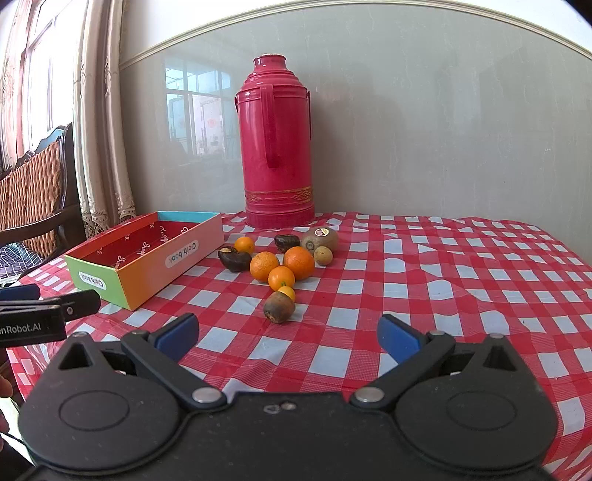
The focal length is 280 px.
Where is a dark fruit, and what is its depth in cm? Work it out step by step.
Position in the image: (280, 241)
Edge pixels: (276, 246), (297, 236)
Span in the image = √((297 - 276)² + (246 - 236)²) = 23 px
Real span ≈ 3.7 cm
Distance from the camera = focal length × real span / span in the image = 280 × 3.7 / 23 = 45.0 cm
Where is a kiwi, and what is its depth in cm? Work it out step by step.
Position in the image: (317, 236)
Edge pixels: (302, 240), (338, 240)
Span in the image = 338 - 302 = 36 px
Real span ≈ 5.4 cm
Distance from the camera = focal length × real span / span in the image = 280 × 5.4 / 36 = 42.0 cm
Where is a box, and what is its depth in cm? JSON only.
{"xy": [130, 271], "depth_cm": 29.1}
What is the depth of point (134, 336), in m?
0.08
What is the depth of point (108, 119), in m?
0.66
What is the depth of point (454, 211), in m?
0.56
